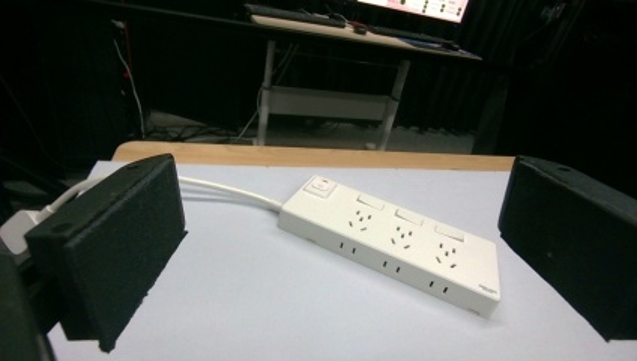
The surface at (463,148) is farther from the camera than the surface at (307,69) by 0.5m.
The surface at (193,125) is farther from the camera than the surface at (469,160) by 1.3m.
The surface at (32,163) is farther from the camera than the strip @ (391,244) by 0.9m.
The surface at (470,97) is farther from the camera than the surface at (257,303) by 2.4m.
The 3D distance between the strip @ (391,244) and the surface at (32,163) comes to 1.4m.
